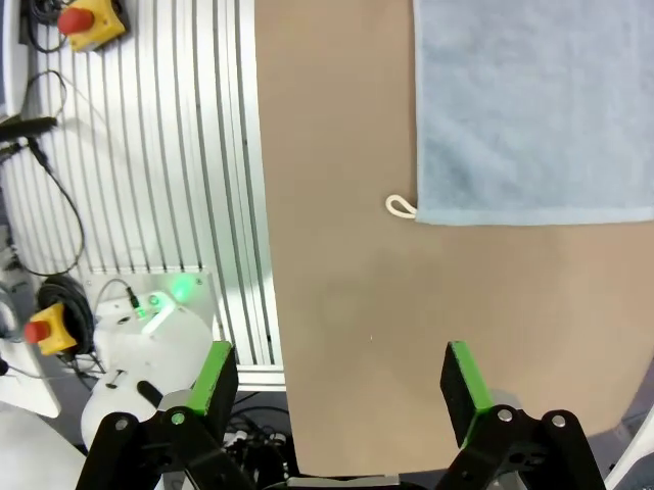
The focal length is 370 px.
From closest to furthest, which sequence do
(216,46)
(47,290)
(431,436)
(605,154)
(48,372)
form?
(605,154), (216,46), (431,436), (47,290), (48,372)

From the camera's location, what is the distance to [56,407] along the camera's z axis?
622 mm

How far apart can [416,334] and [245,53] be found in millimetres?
406

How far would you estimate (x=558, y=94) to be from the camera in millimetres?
303

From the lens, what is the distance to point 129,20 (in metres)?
0.396

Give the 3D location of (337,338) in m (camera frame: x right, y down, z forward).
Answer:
(0.009, 0.096, 0.408)

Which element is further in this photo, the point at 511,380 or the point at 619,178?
the point at 511,380

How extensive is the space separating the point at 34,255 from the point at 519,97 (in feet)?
2.583

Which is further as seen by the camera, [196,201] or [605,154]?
[196,201]

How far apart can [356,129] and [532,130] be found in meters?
0.180

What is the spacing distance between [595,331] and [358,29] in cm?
47.1

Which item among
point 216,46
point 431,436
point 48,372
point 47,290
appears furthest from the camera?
point 48,372

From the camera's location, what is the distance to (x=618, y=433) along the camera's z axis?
0.687 meters

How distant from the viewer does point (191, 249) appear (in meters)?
0.520

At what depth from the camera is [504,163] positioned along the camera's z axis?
33.2cm

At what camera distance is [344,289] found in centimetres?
38.5

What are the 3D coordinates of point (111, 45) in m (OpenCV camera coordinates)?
(-0.314, -0.299, 0.408)

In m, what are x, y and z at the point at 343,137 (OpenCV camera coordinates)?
(0.013, -0.106, 0.329)

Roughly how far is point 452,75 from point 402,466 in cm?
52.9

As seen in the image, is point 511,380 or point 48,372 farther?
point 48,372

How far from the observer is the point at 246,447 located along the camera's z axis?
165.9cm

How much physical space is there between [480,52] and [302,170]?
0.681 ft

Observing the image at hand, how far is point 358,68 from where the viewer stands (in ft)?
1.004
